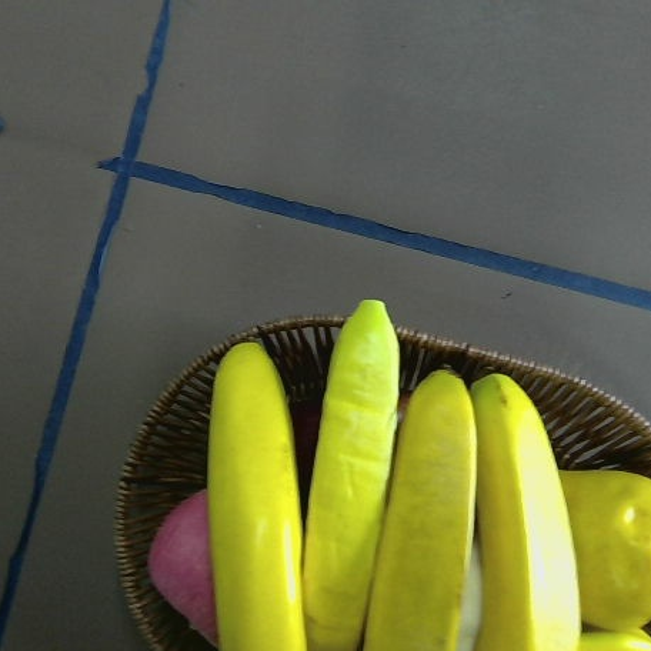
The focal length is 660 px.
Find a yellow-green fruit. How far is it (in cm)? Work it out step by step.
Position in the image: (633, 531)
Edges: (622, 472), (646, 623)
Apparent size = √((646 - 622)² + (623 - 472)²) = 153 px
True size ≈ 6.7 cm
Distance = focal length · true size / apparent size = 660 · 6.7 / 153 = 28.9 cm
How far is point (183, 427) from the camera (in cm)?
37.2
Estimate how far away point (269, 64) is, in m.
0.400
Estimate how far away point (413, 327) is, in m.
0.385
